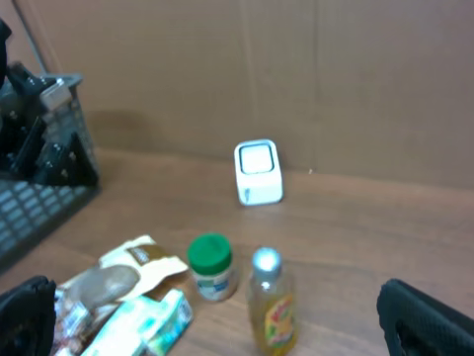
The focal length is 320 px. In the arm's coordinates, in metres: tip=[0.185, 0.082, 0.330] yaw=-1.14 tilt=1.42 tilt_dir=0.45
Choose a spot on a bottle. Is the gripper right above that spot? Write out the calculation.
Bottle: at (272, 286)
Going straight down, the gripper lands: below the picture
Gap right in the picture ~ 0.019 m
Gap up in the picture ~ 0.164 m
Picture right, in the arm's axes = (cos(yaw), sin(yaw)) = (cos(-1.14), sin(-1.14)) = (0.418, -0.909)
Picture up, in the arm's axes = (-sin(yaw), cos(yaw)) = (0.909, 0.418)
Move = gap right * picture right + gap up * picture up = 0.019 * (0.418, -0.909) + 0.164 * (0.909, 0.418) = (0.157, 0.051) m
New position = tip + move = (0.185, 0.082) + (0.157, 0.051) = (0.342, 0.133) m
Distance to move = sqrt(0.157**2 + 0.051**2) = 0.165 m
Lined up (within 0.02 m)? 0.165 >= 0.02, so no
